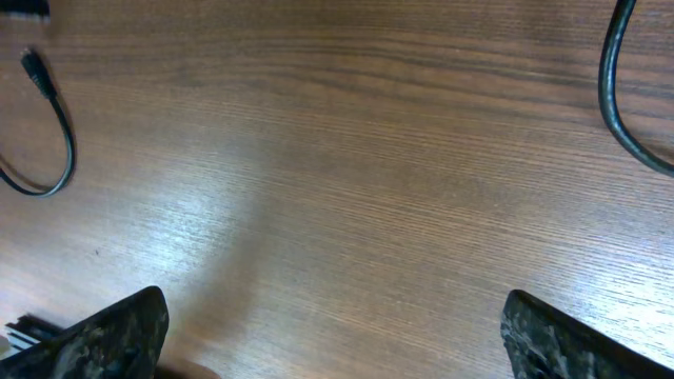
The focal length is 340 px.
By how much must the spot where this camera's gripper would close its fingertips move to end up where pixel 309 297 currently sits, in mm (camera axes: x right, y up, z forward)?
(-20, -53, 179)

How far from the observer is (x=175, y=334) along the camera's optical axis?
34.9cm

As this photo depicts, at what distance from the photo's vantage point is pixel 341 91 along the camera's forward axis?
0.717 ft

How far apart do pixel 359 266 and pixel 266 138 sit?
0.115 meters

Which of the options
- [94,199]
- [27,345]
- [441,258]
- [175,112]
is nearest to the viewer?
[441,258]

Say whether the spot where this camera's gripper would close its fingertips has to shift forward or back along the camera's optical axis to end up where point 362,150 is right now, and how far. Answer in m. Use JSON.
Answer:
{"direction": "forward", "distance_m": 0.129}

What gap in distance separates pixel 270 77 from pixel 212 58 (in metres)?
0.049

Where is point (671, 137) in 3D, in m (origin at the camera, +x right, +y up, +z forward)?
(0.166, 0.025, 0.167)

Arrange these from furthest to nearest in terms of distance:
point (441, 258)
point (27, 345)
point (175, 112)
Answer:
1. point (27, 345)
2. point (175, 112)
3. point (441, 258)

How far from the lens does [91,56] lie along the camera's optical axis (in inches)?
11.24

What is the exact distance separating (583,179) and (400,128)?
10.4cm

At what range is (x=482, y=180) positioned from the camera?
0.666ft

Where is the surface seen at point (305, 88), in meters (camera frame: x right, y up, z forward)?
(-0.019, 0.066, 0.226)

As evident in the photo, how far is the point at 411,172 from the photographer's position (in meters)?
0.217

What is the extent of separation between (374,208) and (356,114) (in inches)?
2.53

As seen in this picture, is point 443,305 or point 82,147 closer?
point 443,305

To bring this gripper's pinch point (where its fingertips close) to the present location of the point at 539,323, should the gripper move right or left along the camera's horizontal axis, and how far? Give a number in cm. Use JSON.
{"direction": "right", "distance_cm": 4.8}

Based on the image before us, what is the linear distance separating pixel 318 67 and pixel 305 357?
0.772 feet

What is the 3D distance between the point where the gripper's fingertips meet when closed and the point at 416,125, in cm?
14.4

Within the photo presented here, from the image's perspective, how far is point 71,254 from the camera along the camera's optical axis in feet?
1.233

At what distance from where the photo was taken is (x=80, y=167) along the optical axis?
330mm

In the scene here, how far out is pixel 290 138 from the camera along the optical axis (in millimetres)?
241

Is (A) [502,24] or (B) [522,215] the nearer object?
(A) [502,24]

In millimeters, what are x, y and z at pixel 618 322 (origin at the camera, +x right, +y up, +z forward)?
(167, -79, 198)

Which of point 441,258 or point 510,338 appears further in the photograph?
point 441,258

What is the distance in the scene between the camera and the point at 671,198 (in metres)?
0.173

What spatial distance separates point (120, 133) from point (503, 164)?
30.5 cm
